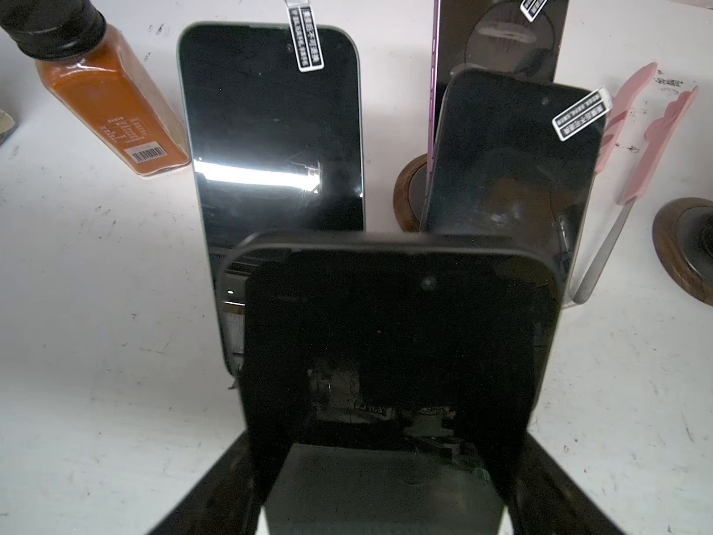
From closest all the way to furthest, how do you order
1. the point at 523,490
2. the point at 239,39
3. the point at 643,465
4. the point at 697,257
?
1. the point at 523,490
2. the point at 239,39
3. the point at 643,465
4. the point at 697,257

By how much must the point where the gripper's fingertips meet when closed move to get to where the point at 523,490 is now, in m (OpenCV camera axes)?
(0.036, 0.005, -0.020)

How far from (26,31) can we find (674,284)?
0.442 metres

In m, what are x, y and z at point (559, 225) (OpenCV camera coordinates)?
(0.091, -0.018, 0.127)

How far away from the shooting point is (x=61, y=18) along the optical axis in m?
0.165

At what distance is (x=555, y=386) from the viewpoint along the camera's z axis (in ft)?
0.654

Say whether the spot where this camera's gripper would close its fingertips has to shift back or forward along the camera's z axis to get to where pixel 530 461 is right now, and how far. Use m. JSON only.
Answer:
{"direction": "back", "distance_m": 0.023}

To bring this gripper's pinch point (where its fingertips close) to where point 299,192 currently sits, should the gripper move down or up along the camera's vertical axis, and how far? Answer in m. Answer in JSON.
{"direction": "up", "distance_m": 0.080}

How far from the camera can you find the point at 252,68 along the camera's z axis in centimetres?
12.3

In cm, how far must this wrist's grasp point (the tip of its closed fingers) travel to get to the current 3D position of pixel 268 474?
3.3

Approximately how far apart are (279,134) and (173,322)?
6.09 inches

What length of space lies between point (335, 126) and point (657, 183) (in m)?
0.312

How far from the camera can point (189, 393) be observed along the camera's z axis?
203 millimetres

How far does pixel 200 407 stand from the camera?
200 mm

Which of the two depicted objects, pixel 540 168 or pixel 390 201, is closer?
pixel 540 168

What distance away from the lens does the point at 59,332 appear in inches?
8.60

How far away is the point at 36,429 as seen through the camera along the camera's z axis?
0.200m

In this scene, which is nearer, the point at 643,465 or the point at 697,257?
the point at 643,465

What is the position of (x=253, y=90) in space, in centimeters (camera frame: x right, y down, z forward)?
(-4.1, -6.7, 12.5)

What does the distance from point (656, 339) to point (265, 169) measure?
28.9cm

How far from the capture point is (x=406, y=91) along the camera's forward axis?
0.289m

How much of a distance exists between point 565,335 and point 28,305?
377 millimetres

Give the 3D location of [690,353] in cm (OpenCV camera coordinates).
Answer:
(25.0, 6.0, 20.4)

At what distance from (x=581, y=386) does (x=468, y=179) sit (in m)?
0.173

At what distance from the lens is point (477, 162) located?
127mm

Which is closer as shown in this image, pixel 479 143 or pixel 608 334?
pixel 479 143

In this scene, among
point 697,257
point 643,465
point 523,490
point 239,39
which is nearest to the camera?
point 523,490
